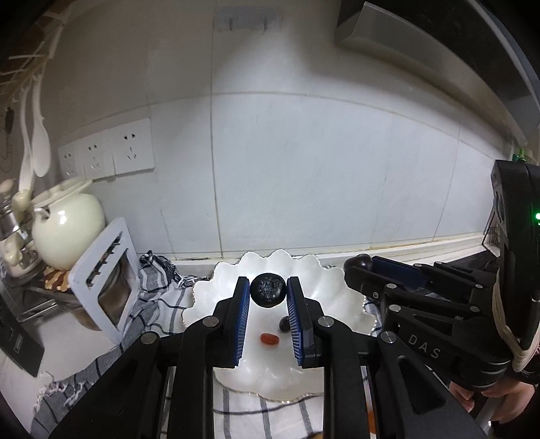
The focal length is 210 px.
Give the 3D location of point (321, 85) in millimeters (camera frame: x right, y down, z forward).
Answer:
(89, -236, 272)

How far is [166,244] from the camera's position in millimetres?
392

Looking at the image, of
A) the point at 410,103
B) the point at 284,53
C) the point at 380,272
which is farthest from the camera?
the point at 410,103

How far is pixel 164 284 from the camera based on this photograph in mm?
359

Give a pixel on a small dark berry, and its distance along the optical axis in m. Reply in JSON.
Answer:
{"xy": [268, 294], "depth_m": 0.116}

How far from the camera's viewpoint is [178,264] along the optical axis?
0.400 meters

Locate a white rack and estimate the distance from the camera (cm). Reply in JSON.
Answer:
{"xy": [105, 287], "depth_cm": 25.7}

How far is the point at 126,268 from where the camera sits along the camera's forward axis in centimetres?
34.0

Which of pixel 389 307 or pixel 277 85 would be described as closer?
pixel 389 307

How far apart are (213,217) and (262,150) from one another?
0.150 m

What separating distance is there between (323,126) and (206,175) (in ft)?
0.711

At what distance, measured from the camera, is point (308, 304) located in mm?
94

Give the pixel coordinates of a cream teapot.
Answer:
(66, 226)

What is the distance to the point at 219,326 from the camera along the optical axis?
0.075 meters

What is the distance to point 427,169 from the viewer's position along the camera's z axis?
36.1cm

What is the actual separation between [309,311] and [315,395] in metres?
0.235

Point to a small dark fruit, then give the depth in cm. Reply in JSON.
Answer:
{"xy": [284, 324], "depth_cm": 30.3}

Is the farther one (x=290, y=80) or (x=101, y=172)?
(x=101, y=172)

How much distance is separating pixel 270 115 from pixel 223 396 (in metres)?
0.424

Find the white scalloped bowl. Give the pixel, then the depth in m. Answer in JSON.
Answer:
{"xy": [334, 287], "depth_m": 0.354}

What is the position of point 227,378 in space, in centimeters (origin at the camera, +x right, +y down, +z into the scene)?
(-4.8, 17.9, 19.8)

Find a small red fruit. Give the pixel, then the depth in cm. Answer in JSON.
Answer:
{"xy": [269, 338], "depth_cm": 28.6}

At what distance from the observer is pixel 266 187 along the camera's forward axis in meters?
0.357
